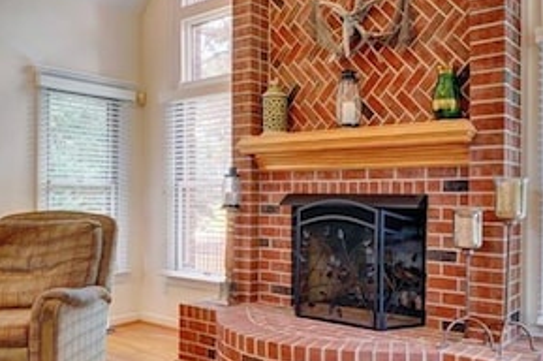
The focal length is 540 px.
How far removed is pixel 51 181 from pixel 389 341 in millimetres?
3302

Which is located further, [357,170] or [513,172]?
[357,170]

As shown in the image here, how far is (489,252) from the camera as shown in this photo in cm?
266

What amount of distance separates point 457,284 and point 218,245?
2.33 m

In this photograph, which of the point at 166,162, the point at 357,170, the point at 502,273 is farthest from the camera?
the point at 166,162

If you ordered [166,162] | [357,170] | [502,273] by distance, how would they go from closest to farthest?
1. [502,273]
2. [357,170]
3. [166,162]

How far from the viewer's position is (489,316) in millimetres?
2637

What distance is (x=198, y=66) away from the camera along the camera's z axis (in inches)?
196

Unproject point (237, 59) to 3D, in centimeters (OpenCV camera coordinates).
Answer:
(-21, -86, 396)

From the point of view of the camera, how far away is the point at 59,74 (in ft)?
15.8

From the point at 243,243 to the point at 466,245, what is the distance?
1.75m

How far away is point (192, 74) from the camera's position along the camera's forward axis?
4997 millimetres

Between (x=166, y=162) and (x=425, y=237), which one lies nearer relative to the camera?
(x=425, y=237)

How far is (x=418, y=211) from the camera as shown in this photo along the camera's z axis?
304 centimetres

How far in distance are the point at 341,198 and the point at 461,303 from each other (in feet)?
3.19

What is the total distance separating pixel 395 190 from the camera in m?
3.17

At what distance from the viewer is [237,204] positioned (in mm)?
3849

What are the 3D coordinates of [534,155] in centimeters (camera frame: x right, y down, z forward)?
(146, -14, 279)

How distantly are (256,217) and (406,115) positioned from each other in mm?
1325

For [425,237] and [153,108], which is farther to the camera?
[153,108]

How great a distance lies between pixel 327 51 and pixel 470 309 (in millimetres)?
1905

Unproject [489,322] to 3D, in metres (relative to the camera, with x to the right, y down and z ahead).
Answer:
(1.14, 0.74, 2.63)

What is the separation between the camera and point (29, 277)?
3.68 metres
